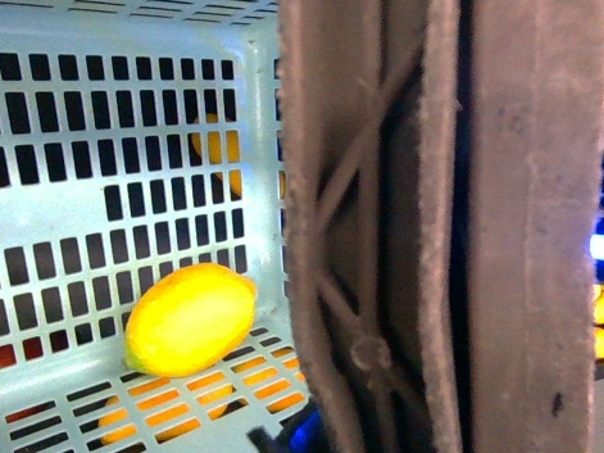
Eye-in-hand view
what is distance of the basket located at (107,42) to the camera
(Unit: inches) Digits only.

10.6

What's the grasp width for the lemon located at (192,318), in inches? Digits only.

2.9

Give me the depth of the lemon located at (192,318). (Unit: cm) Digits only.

30.1

